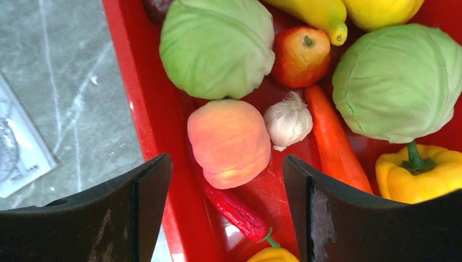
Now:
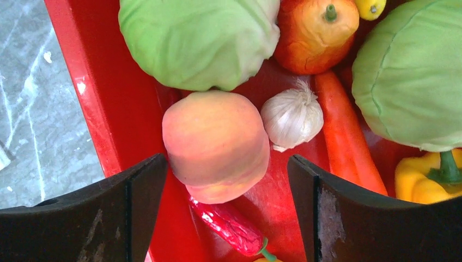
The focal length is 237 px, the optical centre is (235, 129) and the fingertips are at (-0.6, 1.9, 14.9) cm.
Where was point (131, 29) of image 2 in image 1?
[170, 54]
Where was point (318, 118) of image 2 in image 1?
[308, 120]
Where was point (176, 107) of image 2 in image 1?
[199, 111]
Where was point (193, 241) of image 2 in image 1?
[207, 231]
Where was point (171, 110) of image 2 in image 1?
[195, 113]
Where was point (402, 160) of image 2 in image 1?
[381, 156]
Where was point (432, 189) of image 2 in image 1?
[403, 174]
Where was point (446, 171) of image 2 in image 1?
[413, 161]
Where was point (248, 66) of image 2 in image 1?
[253, 80]
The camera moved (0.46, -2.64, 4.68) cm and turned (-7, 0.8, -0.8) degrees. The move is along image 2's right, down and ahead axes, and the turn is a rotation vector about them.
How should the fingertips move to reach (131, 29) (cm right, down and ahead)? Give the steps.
Same point in image 1: (170, 54)
Lens distortion: small
With the camera's turn undone = (170, 54) rotated by (7, -0.8, 0.8) degrees = (164, 19)
Shift in x = 164 - 131 = 33 px
Pixels from centre = 164 - 235 = -71 px
Depth = (focal length * move right - pixels from centre * move ahead) / shift = (237 * 0.46 - (-71) * 4.68) / 33 = (109.02 - (-332.28)) / 33 = 441.3 / 33 = 13.4 cm
Right of the camera = (x - centre x) * depth / focal length = (131 - 235) * 13.4 / 237 = -5.9 cm
Down from the camera = (y - centre y) * depth / focal length = (29 - 129) * 13.4 / 237 = -5.7 cm
From the fingertips = (right, down, depth) - fingertips = (-5.9, -5.7, 13.4) - (-0.6, 1.9, 14.9) = (-5.3, -7.6, -1.5) cm
Between the fingers? no
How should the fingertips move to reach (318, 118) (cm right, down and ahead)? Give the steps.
Same point in image 1: (308, 120)
Lens distortion: small
With the camera's turn undone = (308, 120) rotated by (7, -0.8, 0.8) degrees = (306, 92)
Shift in y = 92 - 118 = -26 px
Pixels from centre = 92 - 129 = -37 px
Depth = (focal length * move down - pixels from centre * move ahead) / shift = (237 * (-2.64) - (-37) * 4.68) / (-26) = (-625.68 - (-173.16)) / (-26) = -452.52 / (-26) = 17.4 cm
Right of the camera = (x - centre x) * depth / focal length = (318 - 235) * 17.4 / 237 = 6.1 cm
Down from the camera = (y - centre y) * depth / focal length = (118 - 129) * 17.4 / 237 = -0.8 cm
From the fingertips = (right, down, depth) - fingertips = (6.1, -0.8, 17.4) - (-0.6, 1.9, 14.9) = (6.7, -2.7, 2.5) cm
Between the fingers? no
